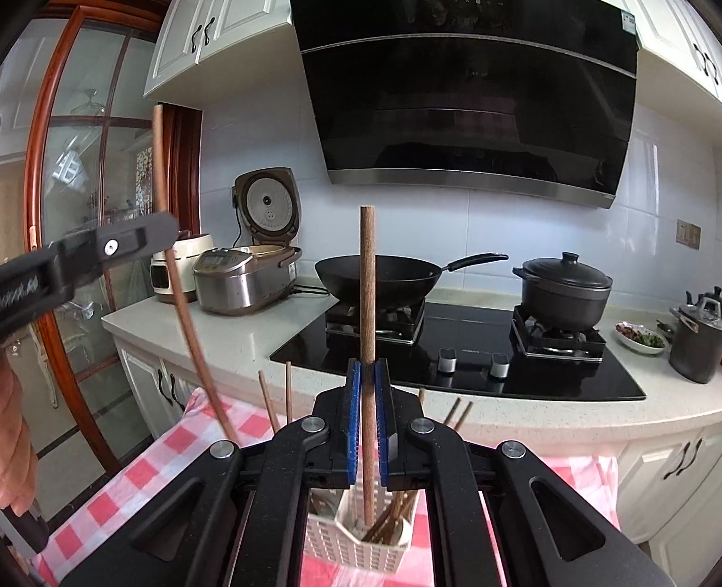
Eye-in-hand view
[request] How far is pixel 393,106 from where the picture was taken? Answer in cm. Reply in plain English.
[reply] 65.2 centimetres or so.
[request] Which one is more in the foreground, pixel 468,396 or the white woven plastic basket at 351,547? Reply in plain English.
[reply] The closer one is the white woven plastic basket at 351,547.
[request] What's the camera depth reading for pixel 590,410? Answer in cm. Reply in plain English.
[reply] About 36.1 centimetres from the camera.
